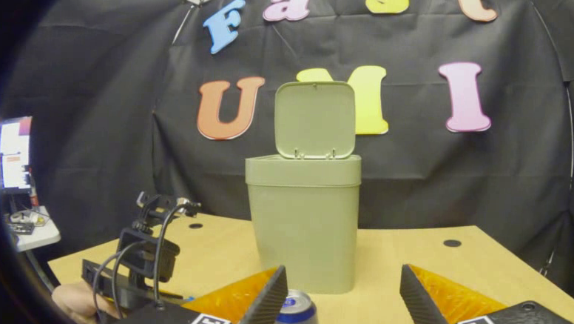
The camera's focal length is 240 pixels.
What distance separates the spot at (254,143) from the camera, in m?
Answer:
0.942
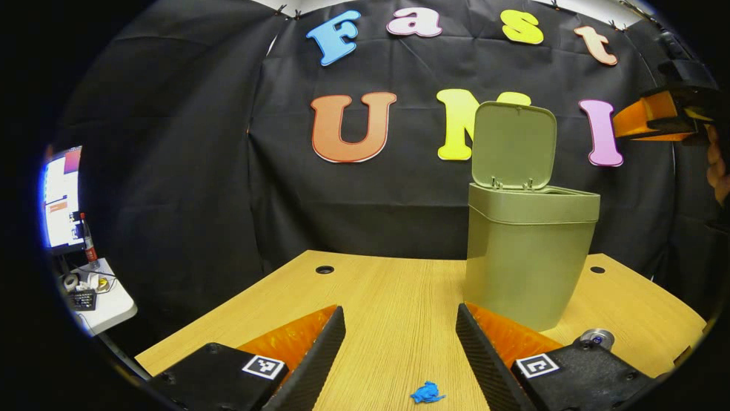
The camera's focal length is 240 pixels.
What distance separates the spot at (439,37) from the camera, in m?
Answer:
0.674
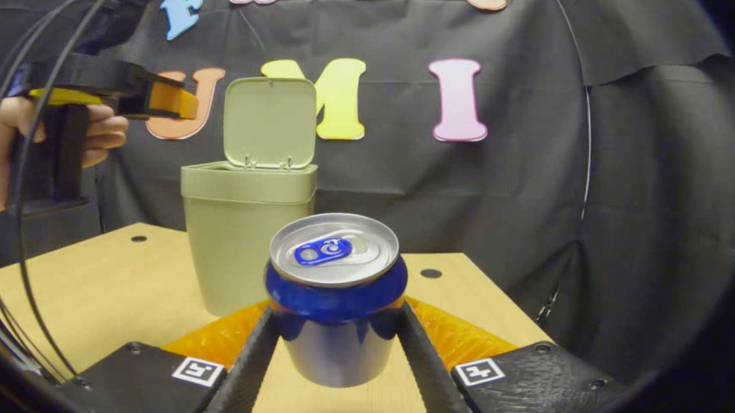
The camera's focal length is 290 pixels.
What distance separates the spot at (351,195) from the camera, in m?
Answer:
0.831
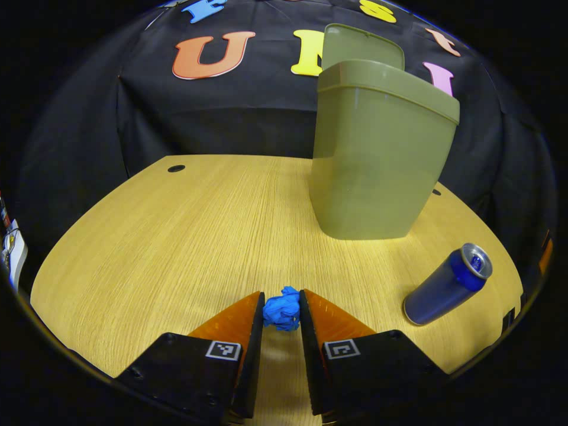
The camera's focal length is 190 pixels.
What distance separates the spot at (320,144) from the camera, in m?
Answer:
0.277
